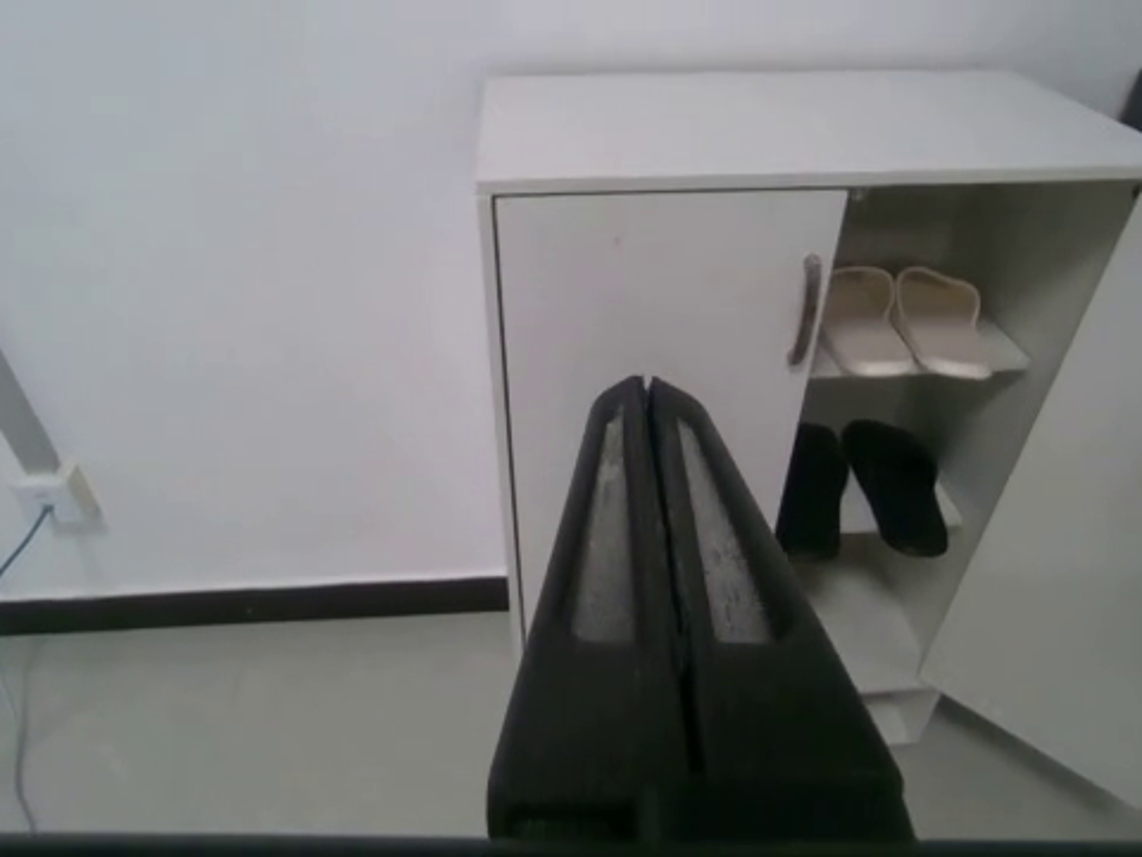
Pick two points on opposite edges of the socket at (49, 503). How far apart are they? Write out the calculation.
Real size ≈ 8.8 cm
Edges: (25, 509), (92, 493)
Size in the image = sqrt((92 - 25)^2 + (509 - 493)^2) = 69 px
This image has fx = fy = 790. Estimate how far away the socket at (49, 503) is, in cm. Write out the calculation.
Depth = focal length * real size / size in the image = 790 * 8.8 / 69 = 100.8 cm
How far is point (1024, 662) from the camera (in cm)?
86.1
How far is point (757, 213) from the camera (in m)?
0.548
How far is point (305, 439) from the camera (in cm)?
99.8
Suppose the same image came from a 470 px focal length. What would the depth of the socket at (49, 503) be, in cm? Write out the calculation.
Depth = focal length * real size / size in the image = 470 * 8.8 / 69 = 59.9 cm
